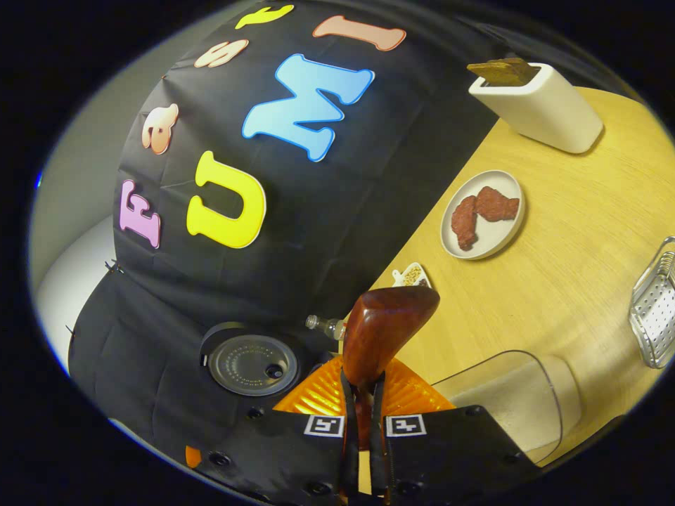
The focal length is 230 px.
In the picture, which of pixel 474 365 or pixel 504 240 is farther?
pixel 504 240

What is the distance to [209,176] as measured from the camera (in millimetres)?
625

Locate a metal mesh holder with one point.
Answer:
[665, 301]

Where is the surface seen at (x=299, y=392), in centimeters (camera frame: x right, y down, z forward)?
(-2.0, 7.5, 8.7)

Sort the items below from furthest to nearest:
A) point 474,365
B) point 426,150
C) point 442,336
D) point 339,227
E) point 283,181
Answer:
point 339,227 > point 283,181 > point 426,150 > point 442,336 > point 474,365

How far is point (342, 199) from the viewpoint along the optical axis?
0.658 meters

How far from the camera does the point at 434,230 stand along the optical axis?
1.833 ft

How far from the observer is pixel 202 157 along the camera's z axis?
595mm

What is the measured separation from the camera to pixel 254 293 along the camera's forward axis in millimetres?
845

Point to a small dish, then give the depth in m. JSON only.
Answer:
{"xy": [410, 276], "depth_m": 0.554}

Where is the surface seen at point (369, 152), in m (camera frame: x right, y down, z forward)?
(0.083, -0.325, 0.577)

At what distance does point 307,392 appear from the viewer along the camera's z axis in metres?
0.087

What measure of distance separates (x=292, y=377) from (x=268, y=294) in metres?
0.469

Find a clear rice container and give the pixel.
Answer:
(509, 400)

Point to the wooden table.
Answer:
[580, 231]

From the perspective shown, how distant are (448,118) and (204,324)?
139.6 centimetres

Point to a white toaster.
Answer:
(537,105)

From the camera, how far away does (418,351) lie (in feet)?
1.347

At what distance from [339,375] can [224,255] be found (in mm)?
795

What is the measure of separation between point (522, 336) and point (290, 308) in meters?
0.806

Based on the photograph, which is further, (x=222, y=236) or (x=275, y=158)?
(x=222, y=236)

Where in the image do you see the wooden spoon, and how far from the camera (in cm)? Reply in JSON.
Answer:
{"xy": [387, 327], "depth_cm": 7.9}

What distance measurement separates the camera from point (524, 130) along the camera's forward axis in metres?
0.255
